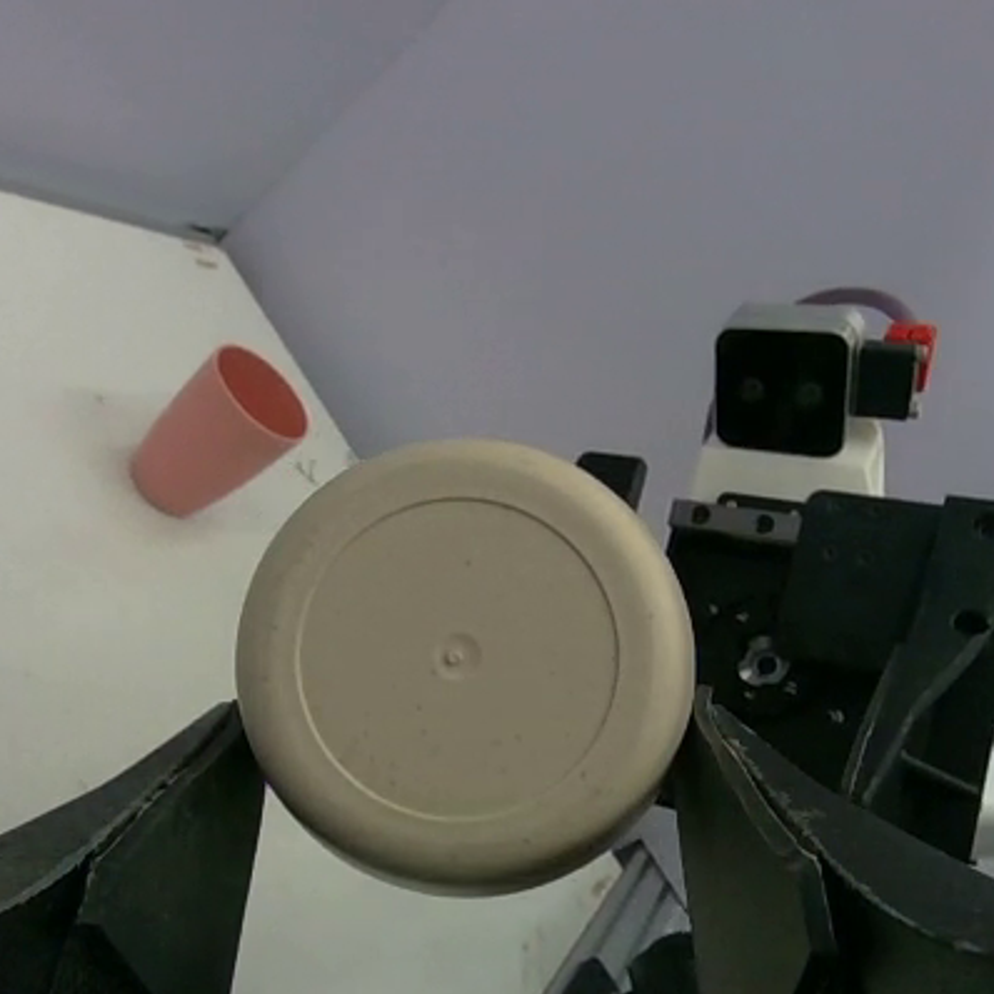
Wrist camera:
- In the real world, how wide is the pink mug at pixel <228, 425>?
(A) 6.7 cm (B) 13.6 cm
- (A)
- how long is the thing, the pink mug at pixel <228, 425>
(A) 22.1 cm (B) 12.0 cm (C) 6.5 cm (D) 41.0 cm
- (B)
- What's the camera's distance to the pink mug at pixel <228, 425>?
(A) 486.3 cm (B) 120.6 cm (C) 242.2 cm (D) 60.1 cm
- (D)
